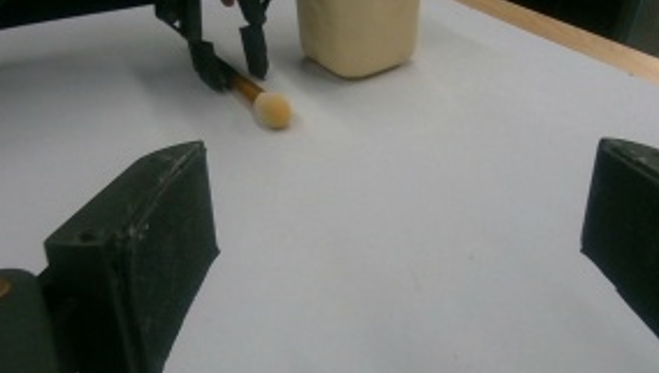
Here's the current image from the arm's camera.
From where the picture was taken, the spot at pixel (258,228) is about 11 in away.
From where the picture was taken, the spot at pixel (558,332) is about 9 in away.
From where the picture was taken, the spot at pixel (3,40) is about 20 in away.
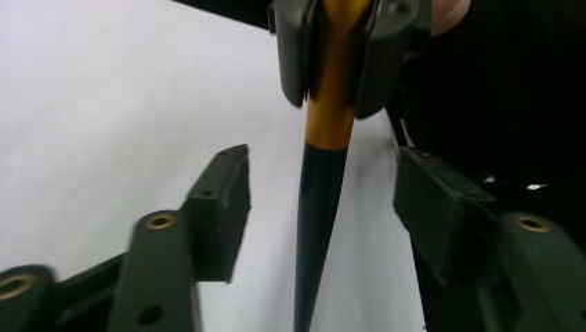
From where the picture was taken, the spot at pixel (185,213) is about 3 in away.
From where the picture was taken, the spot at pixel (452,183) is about 3 in away.
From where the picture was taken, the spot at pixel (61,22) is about 13 in away.
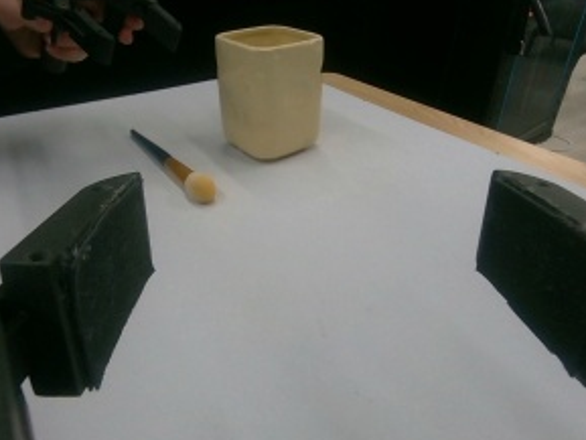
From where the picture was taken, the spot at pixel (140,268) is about 4 in away.
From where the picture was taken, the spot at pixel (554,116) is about 87 in away.
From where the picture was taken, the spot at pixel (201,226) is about 14 in away.
